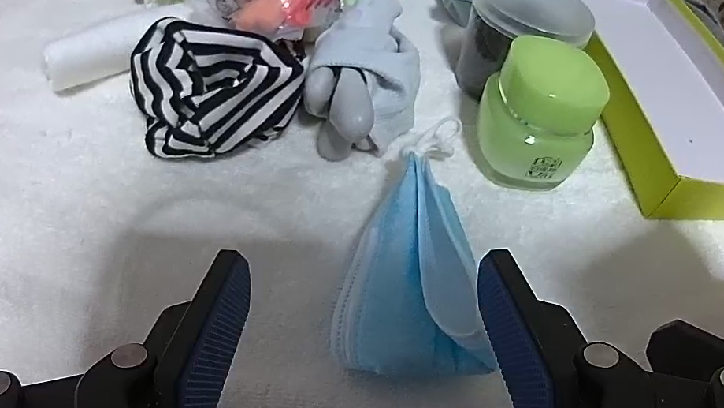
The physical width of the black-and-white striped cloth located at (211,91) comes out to 0.05m.
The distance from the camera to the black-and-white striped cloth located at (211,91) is 0.20m.
